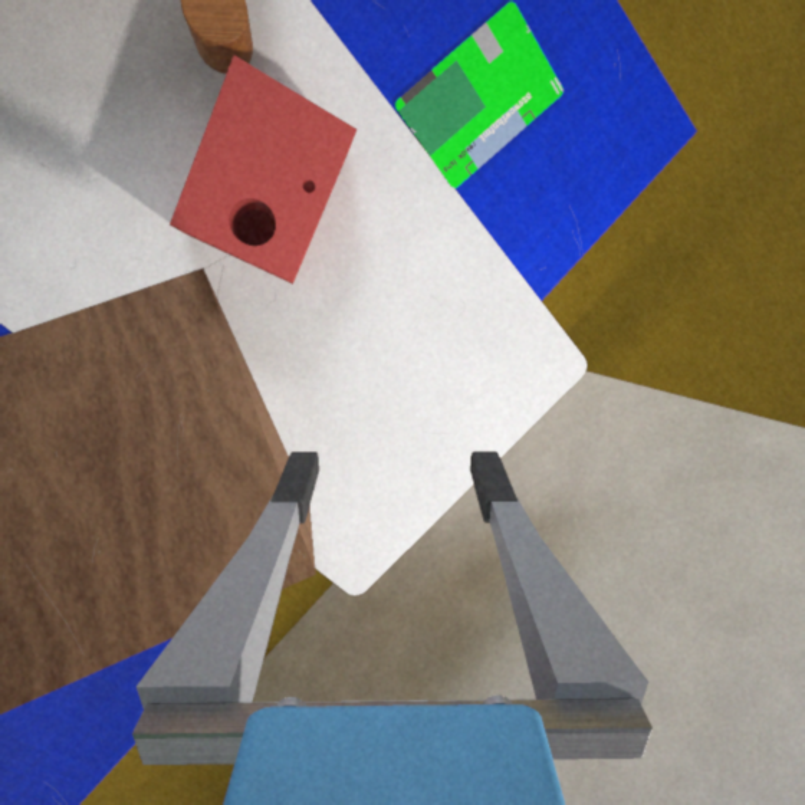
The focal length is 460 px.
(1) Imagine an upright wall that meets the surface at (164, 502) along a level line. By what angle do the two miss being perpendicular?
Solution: roughly 28 deg
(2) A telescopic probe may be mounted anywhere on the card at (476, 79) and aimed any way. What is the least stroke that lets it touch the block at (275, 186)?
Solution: roughly 3.4 centimetres
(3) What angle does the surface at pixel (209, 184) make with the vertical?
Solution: roughly 90 deg
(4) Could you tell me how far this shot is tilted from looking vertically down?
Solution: roughly 18 deg
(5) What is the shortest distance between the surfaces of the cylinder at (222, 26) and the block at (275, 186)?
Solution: roughly 0.6 centimetres
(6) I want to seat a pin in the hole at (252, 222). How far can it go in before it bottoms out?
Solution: roughly 3.1 centimetres
